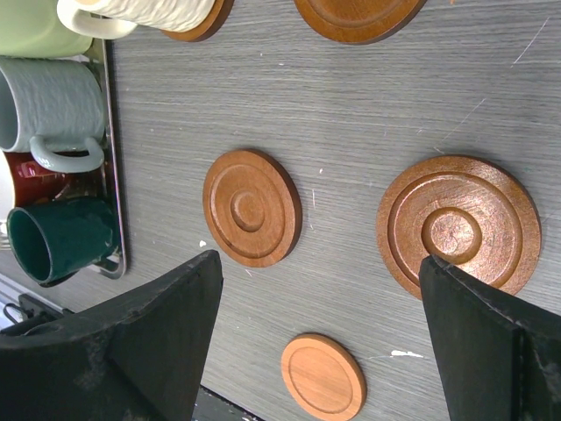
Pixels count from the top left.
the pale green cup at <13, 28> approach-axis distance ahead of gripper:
10.3 inches
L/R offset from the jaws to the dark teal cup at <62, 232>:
left by 11.3 inches
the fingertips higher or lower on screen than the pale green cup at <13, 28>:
lower
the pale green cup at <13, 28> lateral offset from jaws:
left by 10.9 inches
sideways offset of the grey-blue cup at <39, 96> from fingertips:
left by 11.0 inches
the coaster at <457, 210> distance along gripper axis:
3.3 inches
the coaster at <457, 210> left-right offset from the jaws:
right by 3.6 inches
